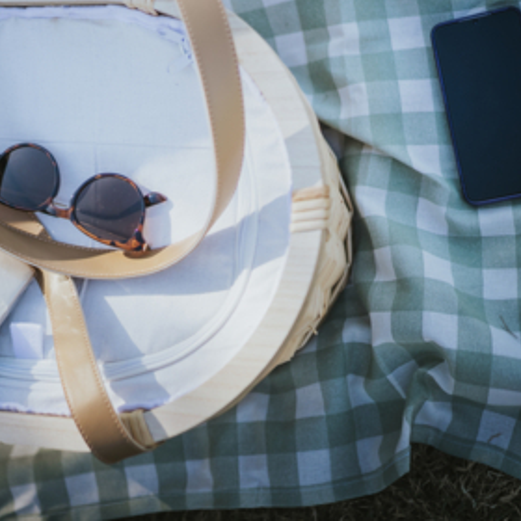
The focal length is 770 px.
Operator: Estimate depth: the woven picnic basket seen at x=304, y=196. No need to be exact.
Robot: 517 mm.
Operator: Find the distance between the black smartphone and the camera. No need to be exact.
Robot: 650 mm.
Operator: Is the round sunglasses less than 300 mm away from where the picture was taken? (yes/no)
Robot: No.
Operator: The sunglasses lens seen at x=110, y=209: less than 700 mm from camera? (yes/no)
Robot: Yes.
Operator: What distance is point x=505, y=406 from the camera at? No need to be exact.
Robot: 657 mm.
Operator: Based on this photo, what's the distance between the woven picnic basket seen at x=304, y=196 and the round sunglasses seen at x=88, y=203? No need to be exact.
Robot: 150 mm.
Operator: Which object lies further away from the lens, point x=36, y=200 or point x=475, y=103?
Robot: Point x=475, y=103.
